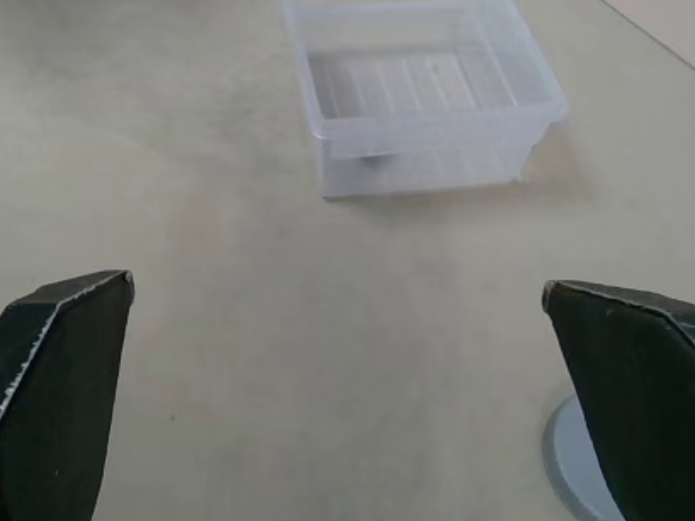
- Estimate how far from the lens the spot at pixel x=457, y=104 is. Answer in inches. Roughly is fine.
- About 13 inches from the camera.
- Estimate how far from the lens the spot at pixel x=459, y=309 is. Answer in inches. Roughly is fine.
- About 10 inches from the camera.
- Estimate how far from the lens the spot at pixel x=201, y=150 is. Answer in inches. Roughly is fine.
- About 12 inches from the camera.
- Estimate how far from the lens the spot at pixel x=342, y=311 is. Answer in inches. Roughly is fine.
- About 10 inches from the camera.
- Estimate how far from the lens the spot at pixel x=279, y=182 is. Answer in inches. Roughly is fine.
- About 12 inches from the camera.
